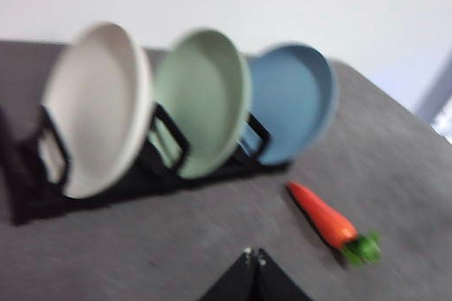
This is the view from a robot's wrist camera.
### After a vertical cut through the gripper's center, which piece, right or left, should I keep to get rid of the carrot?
left

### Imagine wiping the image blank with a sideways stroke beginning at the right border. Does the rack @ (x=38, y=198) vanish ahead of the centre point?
no

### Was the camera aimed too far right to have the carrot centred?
no

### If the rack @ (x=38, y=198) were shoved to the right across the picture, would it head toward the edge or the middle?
the middle

